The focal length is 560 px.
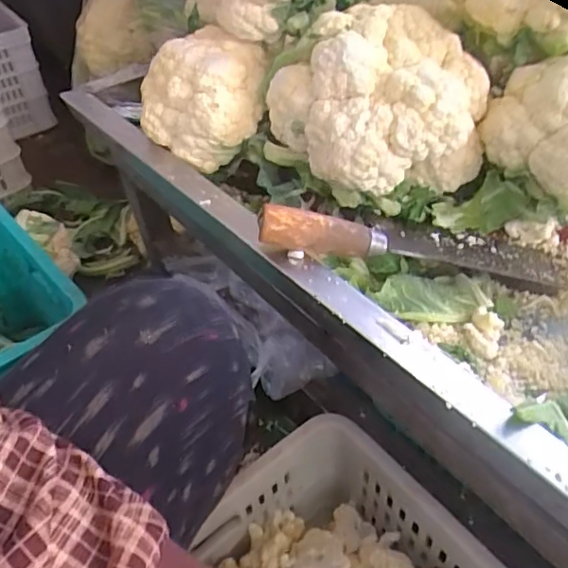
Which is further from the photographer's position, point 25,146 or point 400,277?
point 25,146

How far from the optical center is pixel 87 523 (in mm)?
285

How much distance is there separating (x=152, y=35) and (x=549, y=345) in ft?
2.88

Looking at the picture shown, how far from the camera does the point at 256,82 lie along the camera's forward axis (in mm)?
512

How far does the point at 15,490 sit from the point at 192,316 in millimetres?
144

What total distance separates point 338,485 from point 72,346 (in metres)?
0.28

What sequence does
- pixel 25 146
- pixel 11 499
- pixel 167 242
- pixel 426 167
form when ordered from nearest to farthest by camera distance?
1. pixel 11 499
2. pixel 426 167
3. pixel 167 242
4. pixel 25 146

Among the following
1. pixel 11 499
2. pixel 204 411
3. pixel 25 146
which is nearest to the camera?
pixel 11 499

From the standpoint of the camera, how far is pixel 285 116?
478 mm

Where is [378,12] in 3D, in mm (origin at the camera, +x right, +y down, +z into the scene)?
(79, -229, 475)

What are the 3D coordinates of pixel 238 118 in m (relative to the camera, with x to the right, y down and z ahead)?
(-0.041, -0.147, 0.503)

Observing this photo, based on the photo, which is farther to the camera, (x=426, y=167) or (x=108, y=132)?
(x=108, y=132)

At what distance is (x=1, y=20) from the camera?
169.0 cm

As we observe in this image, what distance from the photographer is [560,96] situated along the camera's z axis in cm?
45.2

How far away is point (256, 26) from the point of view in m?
0.50

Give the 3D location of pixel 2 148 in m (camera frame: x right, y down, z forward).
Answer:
(-0.590, -0.285, 1.189)

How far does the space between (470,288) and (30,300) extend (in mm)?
789

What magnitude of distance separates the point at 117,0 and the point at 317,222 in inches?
35.78

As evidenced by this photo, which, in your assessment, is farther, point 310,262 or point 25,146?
point 25,146

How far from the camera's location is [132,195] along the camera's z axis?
0.92 m

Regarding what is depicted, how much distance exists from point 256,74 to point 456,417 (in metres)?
0.35

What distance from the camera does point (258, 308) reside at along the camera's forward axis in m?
0.66

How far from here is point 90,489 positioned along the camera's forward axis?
0.30 m
